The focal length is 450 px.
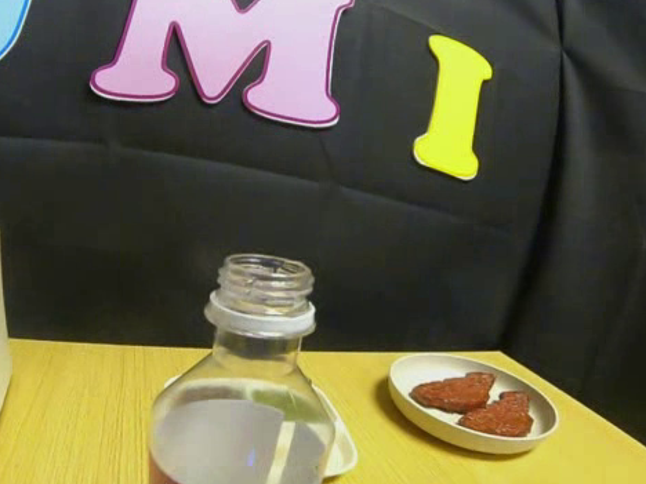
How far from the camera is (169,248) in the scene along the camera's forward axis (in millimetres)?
561

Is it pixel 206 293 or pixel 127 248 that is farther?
pixel 206 293

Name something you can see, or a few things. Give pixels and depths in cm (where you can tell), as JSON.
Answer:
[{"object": "wooden table", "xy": [65, 424], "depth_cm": 28.3}, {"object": "white plate", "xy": [472, 401], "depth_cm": 43.6}, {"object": "clear plastic bottle", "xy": [238, 466]}]

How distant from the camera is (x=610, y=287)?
2.854ft

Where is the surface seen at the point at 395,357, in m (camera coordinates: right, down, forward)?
(0.100, 0.172, 0.579)

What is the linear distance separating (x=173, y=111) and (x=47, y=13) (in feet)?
0.781

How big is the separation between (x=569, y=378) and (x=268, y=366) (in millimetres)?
1016

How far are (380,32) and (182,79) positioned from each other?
1.137 ft

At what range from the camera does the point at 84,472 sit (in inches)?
9.11

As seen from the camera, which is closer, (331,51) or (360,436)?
(360,436)

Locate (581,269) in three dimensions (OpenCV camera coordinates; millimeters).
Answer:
(598, 42, 919)

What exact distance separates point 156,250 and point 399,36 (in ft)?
1.857

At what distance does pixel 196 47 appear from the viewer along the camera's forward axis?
1.758ft

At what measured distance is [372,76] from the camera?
67.8 centimetres

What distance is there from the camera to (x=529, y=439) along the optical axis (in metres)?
0.355

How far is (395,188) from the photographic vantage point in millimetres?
732

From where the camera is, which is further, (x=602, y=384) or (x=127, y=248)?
(x=602, y=384)

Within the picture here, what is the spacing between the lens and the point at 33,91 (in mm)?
442
